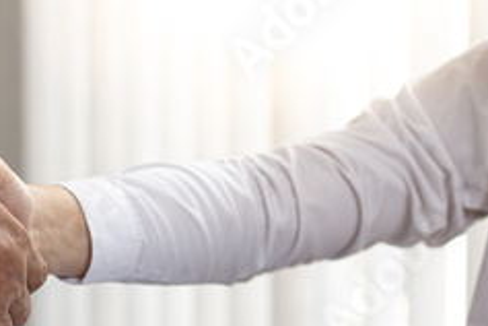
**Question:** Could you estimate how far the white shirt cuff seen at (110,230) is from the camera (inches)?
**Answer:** It's 49.5 inches away.

